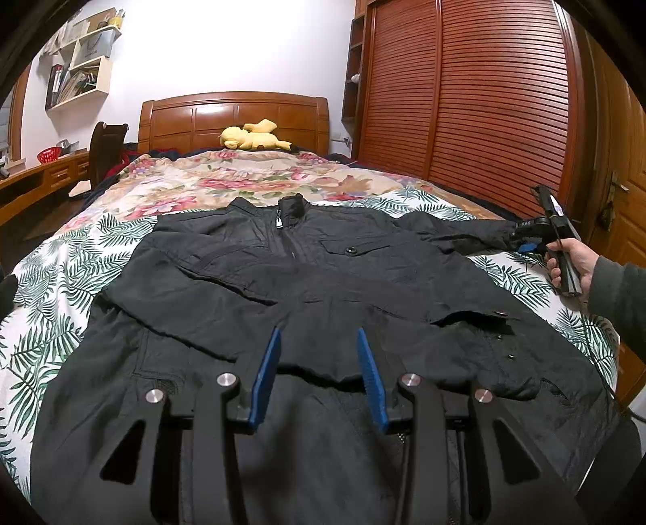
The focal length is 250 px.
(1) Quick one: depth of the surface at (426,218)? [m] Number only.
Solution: 0.452
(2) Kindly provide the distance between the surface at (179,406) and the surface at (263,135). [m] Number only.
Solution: 1.747
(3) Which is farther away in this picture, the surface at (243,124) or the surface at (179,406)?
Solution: surface at (243,124)
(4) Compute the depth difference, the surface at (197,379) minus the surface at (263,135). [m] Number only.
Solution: -1.342
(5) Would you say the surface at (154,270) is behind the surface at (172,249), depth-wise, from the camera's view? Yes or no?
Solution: No
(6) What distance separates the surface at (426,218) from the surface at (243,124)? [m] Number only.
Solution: 1.608
